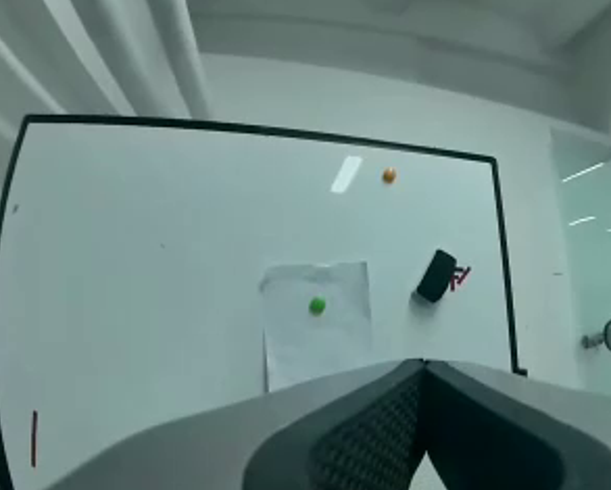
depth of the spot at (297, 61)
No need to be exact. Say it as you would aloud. Five feet.
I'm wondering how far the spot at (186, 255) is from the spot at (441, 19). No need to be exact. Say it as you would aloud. Eight feet.
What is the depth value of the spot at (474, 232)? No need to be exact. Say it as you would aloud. Two feet.
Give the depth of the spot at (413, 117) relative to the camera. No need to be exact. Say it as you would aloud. Five feet.
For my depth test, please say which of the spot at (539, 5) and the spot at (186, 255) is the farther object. The spot at (539, 5).
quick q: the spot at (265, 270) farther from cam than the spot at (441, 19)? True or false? False.
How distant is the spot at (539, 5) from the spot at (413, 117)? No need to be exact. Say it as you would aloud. Six feet.
